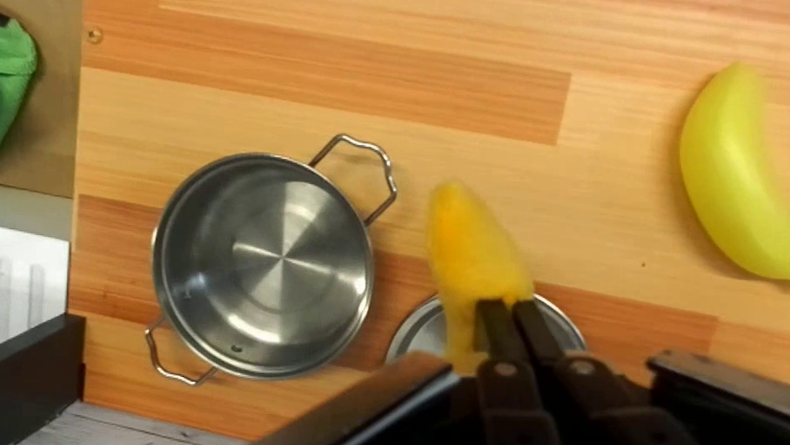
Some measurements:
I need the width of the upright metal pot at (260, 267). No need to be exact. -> around 10 cm
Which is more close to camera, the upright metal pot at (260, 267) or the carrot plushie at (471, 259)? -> the carrot plushie
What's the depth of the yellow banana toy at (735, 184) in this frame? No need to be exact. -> around 24 cm
